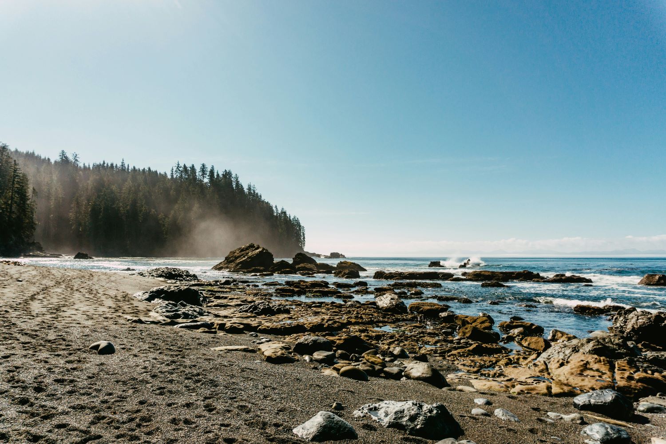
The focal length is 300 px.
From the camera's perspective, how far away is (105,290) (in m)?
18.2

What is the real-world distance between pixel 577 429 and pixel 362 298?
20364 millimetres

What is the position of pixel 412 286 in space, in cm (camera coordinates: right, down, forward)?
(914, 745, 3497)

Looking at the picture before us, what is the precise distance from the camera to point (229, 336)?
1096 centimetres

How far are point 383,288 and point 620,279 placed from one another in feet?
126

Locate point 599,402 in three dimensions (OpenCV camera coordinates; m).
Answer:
(5.57, 3.78, 6.34)

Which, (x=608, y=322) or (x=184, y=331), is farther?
(x=608, y=322)

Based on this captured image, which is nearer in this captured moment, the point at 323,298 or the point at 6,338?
the point at 6,338

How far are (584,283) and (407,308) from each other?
33270mm

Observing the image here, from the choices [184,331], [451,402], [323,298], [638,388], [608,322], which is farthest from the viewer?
[323,298]

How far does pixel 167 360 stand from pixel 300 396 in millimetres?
3349

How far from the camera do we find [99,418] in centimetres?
427

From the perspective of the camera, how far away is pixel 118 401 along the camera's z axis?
4824 millimetres

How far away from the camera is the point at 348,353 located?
32.3 feet

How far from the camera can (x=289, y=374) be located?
7145 millimetres

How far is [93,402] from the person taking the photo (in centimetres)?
470

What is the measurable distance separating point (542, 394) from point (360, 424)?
5.36 metres

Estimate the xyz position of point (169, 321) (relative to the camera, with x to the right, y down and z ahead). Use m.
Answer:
(-6.27, 3.83, 11.66)

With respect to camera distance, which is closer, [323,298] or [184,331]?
[184,331]

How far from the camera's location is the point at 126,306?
13.9 m

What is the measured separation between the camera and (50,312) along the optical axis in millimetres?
10086

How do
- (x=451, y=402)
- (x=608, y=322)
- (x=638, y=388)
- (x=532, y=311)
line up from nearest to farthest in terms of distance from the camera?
(x=451, y=402)
(x=638, y=388)
(x=608, y=322)
(x=532, y=311)

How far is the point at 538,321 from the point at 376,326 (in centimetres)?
960
